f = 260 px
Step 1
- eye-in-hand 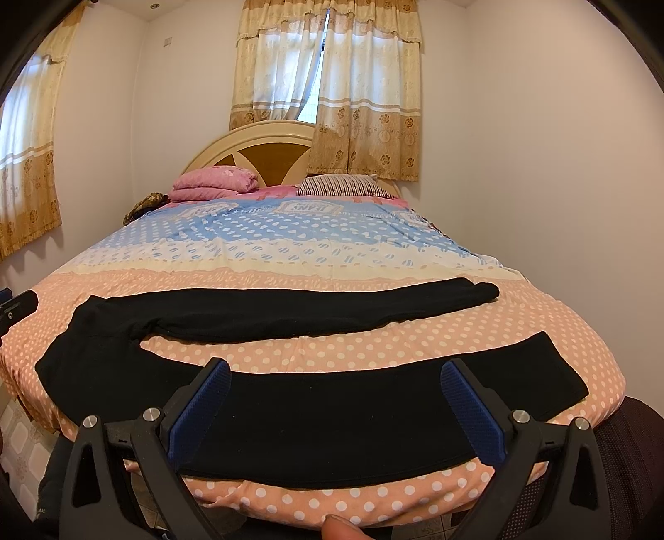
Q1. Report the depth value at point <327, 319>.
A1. It's about 0.330 m away.

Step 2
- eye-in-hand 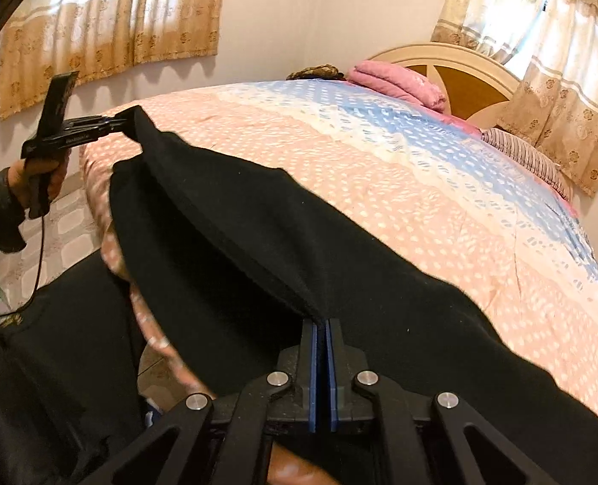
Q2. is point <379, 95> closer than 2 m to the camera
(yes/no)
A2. yes

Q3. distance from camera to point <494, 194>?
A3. I'd say 0.466 m.

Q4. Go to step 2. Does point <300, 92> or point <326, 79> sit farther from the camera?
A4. That would be point <326, 79>.

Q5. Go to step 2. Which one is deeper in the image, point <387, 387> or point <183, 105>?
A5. Point <183, 105>.

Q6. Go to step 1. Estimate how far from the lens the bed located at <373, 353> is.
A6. 0.287 m from the camera.

